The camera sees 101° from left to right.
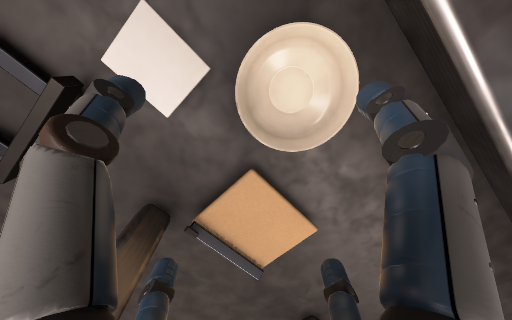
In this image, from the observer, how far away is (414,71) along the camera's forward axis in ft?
0.900

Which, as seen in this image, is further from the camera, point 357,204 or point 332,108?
point 357,204

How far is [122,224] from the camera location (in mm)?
370

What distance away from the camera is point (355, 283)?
1.461ft

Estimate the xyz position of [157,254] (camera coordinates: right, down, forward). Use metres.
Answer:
(-0.187, 0.179, 0.401)

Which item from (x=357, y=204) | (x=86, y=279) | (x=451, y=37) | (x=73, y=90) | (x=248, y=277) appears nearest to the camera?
(x=86, y=279)

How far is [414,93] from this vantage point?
0.286m

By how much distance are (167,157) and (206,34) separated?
17.7 cm

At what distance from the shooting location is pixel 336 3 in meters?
0.243

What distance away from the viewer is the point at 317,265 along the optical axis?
42.1 cm

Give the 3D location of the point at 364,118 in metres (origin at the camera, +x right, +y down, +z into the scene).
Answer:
(0.153, -0.059, 0.299)

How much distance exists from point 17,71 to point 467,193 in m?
0.402

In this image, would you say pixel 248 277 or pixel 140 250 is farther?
pixel 248 277

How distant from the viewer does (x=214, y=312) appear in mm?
479

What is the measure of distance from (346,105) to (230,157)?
17.3cm

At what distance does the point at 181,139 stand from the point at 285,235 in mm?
227

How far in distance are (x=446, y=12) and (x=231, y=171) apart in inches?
11.76

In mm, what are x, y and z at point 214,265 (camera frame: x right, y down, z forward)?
(-82, 208, 416)

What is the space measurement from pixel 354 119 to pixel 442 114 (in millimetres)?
124

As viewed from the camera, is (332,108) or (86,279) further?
(332,108)

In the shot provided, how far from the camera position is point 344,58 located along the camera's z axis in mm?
233

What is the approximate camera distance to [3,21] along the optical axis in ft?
0.803

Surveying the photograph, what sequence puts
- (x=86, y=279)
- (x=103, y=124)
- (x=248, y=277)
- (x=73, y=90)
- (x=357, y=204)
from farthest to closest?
(x=248, y=277)
(x=357, y=204)
(x=73, y=90)
(x=103, y=124)
(x=86, y=279)
